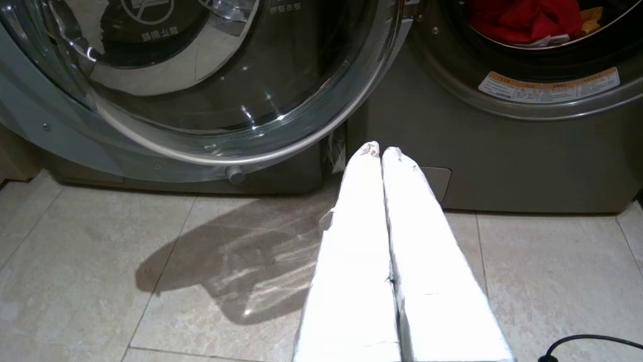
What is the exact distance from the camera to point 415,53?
26.53 inches

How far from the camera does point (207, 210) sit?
0.988 m

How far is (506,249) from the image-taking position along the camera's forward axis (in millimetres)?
873

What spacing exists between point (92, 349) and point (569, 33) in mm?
1063

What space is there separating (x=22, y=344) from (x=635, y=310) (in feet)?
3.872

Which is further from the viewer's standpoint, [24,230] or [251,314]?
[24,230]

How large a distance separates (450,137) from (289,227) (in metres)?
0.409

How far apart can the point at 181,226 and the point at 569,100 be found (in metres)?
0.846

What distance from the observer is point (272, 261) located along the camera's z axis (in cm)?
88.2

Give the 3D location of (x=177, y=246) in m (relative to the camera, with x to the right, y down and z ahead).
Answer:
(-0.322, 0.145, 0.921)

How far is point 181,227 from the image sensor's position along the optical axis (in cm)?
95.7

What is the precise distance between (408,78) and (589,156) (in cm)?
40.9

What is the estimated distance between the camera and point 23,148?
98.5cm

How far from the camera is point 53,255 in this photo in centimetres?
92.0

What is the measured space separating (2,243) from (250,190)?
56.7cm

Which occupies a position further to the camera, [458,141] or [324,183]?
[324,183]

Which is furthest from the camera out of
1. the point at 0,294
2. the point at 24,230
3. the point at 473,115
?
the point at 24,230

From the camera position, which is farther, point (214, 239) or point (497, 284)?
point (214, 239)

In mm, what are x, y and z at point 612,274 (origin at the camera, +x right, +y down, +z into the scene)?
(610, 196, 818)

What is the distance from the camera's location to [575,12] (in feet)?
2.372

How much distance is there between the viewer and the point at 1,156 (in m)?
0.996

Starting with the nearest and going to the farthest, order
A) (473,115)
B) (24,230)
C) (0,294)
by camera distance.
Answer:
1. (473,115)
2. (0,294)
3. (24,230)

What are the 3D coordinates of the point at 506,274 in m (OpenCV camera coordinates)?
(0.385, 0.195, 0.830)
